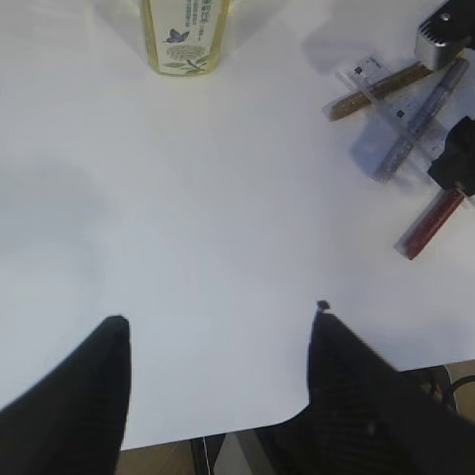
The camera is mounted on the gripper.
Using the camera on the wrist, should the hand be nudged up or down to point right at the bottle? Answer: Up, in its own frame.
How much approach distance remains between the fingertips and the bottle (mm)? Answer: I'd say 251 millimetres.
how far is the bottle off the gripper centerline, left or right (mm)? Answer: Looks like 21 millimetres left.
